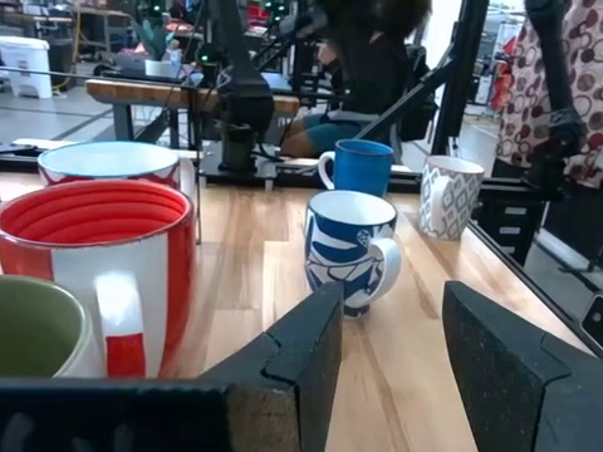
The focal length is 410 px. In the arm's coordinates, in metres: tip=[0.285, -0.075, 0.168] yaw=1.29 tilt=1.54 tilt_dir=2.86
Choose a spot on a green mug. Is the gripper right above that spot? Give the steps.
Green mug: at (25, 330)
Spot straight below the gripper: below the image
Error right in the image ≈ -0.145 m
Error up in the image ≈ 0.046 m
Image right, in the arm's axes = (cos(yaw), sin(yaw)) = (cos(1.29), sin(1.29)) = (0.277, 0.961)
Image up, in the arm's axes = (-sin(yaw), cos(yaw)) = (-0.961, 0.277)
Move = error right × image right + error up × image up = -0.145 × (0.277, 0.961) + 0.046 × (-0.961, 0.277) = (-0.084, -0.127) m
Goal = tip + move = (0.285, -0.075) + (-0.084, -0.127) = (0.201, -0.202) m
Length of the move = √((-0.084)² + (-0.127)²) = 0.152 m
Lined up (within 0.02 m)? 0.152 ≥ 0.02, so no
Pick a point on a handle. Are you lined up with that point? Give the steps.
Handle: at (117, 296)
Spot straight below the gripper: below the image
Error right in the image ≈ -0.109 m
Error up in the image ≈ 0.053 m
Image right, in the arm's axes = (cos(yaw), sin(yaw)) = (cos(1.29), sin(1.29)) = (0.277, 0.961)
Image up, in the arm's axes = (-sin(yaw), cos(yaw)) = (-0.961, 0.277)
Move = error right × image right + error up × image up = -0.109 × (0.277, 0.961) + 0.053 × (-0.961, 0.277) = (-0.081, -0.090) m
Goal = tip + move = (0.285, -0.075) + (-0.081, -0.090) = (0.204, -0.165) m
Length of the move = √((-0.081)² + (-0.090)²) = 0.121 m
Lined up (within 0.02 m)? 0.121 ≥ 0.02, so no
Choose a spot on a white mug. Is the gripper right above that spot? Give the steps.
White mug: at (452, 175)
Spot straight below the gripper: below the image
Error right in the image ≈ 0.115 m
Error up in the image ≈ 0.429 m
Image right, in the arm's axes = (cos(yaw), sin(yaw)) = (cos(1.29), sin(1.29)) = (0.277, 0.961)
Image up, in the arm's axes = (-sin(yaw), cos(yaw)) = (-0.961, 0.277)
Move = error right × image right + error up × image up = 0.115 × (0.277, 0.961) + 0.429 × (-0.961, 0.277) = (-0.380, 0.229) m
Goal = tip + move = (0.285, -0.075) + (-0.380, 0.229) = (-0.095, 0.154) m
Length of the move = √((-0.380)² + 0.229²) = 0.444 m
Lined up (within 0.02 m)? 0.444 ≥ 0.02, so no
